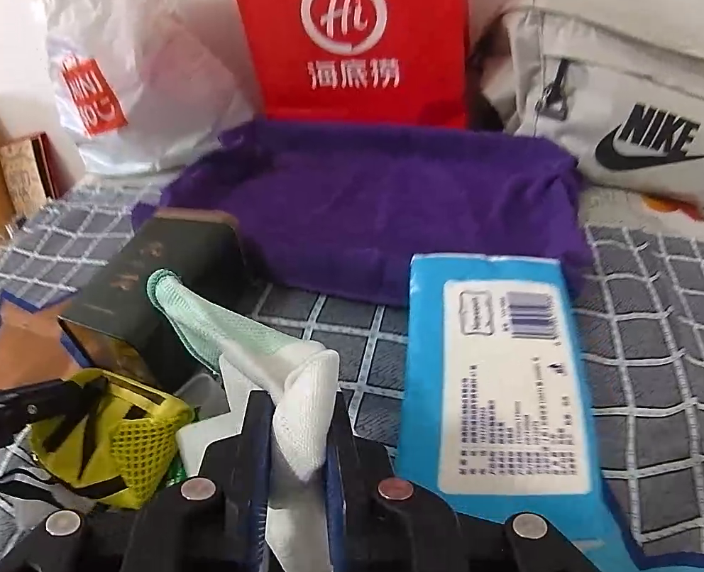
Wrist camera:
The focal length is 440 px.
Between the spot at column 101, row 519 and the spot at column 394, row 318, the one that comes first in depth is the spot at column 101, row 519.
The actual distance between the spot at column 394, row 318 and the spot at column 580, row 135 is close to two hundred seventy-two millimetres.
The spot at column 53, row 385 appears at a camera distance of two hundred one millimetres.
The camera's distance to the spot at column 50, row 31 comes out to three hundred thirty-two millimetres.
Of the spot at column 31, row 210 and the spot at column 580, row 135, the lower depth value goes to the spot at column 580, row 135.
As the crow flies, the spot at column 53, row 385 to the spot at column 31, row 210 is eight hundred three millimetres.
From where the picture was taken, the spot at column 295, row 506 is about one hundred one millimetres away.
